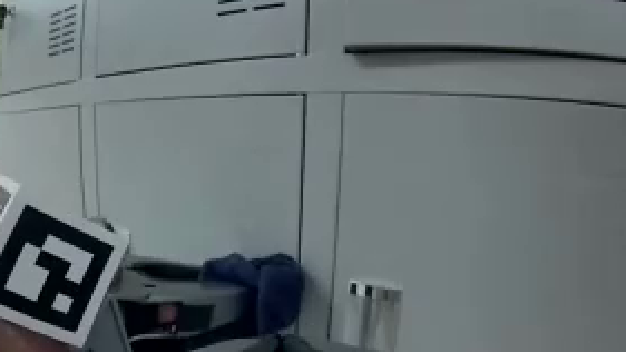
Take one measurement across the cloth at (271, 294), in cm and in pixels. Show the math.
Real size ≈ 7.4 cm
Edges: (231, 254), (294, 317)
Size in the image = √((294 - 231)² + (317 - 254)²) = 89 px
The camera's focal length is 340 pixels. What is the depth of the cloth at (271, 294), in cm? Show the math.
Depth = focal length × real size / size in the image = 340 × 7.4 / 89 = 28.3 cm
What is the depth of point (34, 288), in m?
0.140
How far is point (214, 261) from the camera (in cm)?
26.9
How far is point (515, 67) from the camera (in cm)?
19.8
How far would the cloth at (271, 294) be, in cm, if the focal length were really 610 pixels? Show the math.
Depth = focal length × real size / size in the image = 610 × 7.4 / 89 = 50.7 cm
